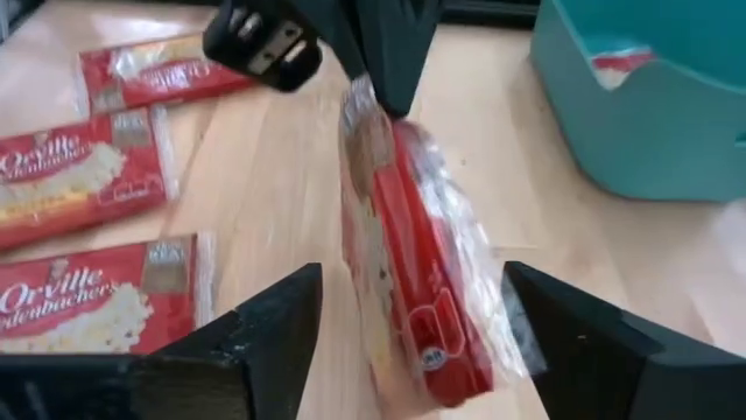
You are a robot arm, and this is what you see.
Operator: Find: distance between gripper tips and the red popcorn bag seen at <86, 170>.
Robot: 28.1 centimeters
